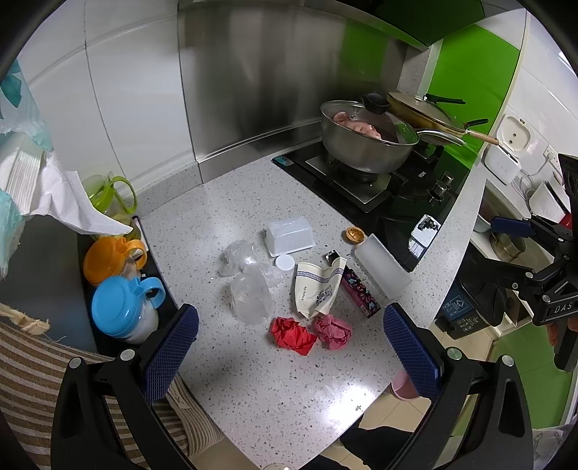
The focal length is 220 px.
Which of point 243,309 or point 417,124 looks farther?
point 417,124

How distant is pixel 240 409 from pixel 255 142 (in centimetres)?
54.3

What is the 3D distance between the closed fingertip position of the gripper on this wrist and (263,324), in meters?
0.20

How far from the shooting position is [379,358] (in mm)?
288

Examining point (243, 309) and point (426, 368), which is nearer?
point (426, 368)

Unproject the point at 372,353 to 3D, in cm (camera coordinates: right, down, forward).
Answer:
(12.4, 16.3, 29.4)

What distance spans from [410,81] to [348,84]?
0.40m

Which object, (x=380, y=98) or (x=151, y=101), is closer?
(x=151, y=101)

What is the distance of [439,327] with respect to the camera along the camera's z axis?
1085mm

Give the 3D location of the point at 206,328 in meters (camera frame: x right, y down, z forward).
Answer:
(-0.127, 0.124, 0.298)

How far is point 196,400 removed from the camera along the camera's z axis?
23.3cm

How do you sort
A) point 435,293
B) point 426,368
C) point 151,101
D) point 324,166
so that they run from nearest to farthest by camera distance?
point 426,368
point 151,101
point 435,293
point 324,166

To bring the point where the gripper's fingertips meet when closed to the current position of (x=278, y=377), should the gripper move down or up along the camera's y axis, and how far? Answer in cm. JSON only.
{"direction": "down", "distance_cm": 14.7}

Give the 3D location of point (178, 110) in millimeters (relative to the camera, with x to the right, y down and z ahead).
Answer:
(-211, -251, 321)

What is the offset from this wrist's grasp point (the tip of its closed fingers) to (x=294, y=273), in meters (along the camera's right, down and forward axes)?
(0.006, 0.012, 0.234)

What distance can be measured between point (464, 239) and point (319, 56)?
0.60 m

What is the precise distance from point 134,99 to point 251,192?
0.32 metres

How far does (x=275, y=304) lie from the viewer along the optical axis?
1.089 feet

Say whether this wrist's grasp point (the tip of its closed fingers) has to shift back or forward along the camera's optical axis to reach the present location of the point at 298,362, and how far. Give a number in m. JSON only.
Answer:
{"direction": "forward", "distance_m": 0.152}

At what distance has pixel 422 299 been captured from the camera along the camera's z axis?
0.35 meters

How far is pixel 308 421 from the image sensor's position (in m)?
0.23

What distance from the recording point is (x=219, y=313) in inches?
12.40

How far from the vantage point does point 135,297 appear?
0.23 metres

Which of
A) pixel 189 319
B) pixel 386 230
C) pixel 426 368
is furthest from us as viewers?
pixel 386 230

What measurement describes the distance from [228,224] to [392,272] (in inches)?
12.52

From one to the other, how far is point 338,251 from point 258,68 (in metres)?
0.42

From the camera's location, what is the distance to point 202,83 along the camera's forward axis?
12.20 inches
